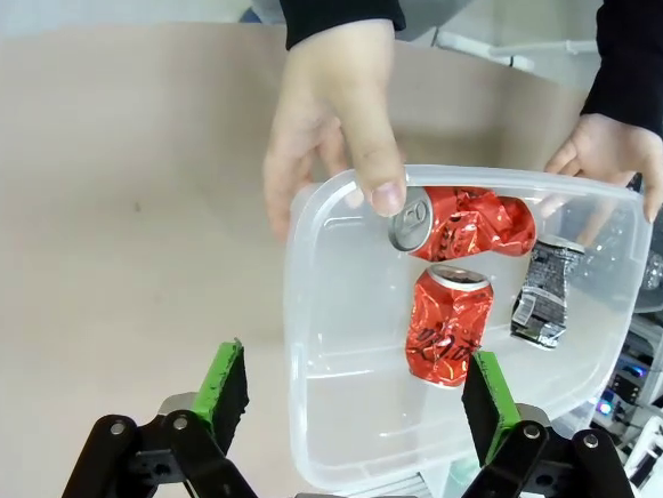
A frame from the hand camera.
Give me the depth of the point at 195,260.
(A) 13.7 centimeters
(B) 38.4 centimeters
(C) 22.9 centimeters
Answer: (B)
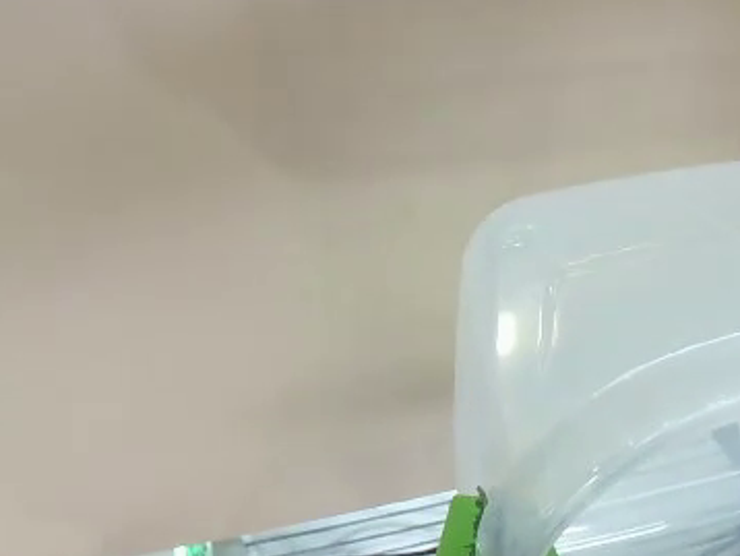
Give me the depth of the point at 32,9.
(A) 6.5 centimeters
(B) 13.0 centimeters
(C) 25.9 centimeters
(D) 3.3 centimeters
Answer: (C)
